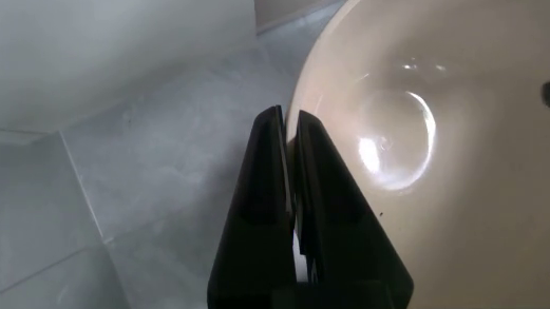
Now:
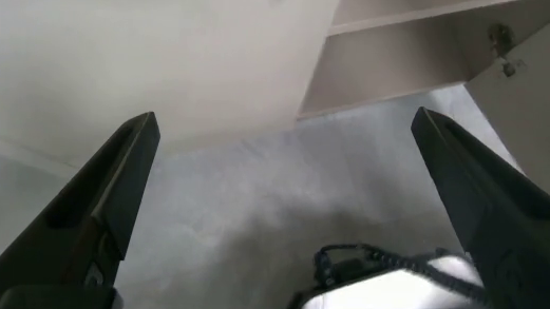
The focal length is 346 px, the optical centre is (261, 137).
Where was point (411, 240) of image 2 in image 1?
hidden
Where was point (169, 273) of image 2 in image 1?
[161, 215]
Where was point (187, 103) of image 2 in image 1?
[110, 38]
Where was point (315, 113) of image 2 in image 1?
[278, 21]
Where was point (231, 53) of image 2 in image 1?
out of view
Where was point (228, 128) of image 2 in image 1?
[179, 56]
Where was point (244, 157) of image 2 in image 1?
[214, 85]
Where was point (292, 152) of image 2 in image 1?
[265, 69]
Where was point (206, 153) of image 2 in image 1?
[173, 88]
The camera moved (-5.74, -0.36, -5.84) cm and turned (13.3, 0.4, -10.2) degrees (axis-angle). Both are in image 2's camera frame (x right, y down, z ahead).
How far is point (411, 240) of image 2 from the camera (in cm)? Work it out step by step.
In image 1: hidden, so can't triangulate
Estimated depth ≈ 73.8 cm
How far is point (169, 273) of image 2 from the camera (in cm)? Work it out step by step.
In image 1: (161, 215)
Lens distortion: small
With the camera's turn undone = (161, 215) rotated by (-13.3, -0.4, 10.2) degrees = (130, 284)
Disparity in x = 130 - 169 = -39 px
Pixels from centre = 130 - 261 = -131 px
Depth = (focal length × move right - pixels from centre × move ahead) / disparity = (346 × (-5.74) - (-131) × (-5.84)) / (-39) = (-1986.04 - 765.04) / (-39) = -2751.08 / (-39) = 70.5 cm
